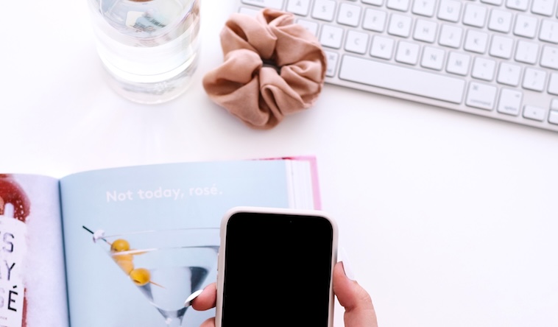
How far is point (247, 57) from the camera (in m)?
0.54
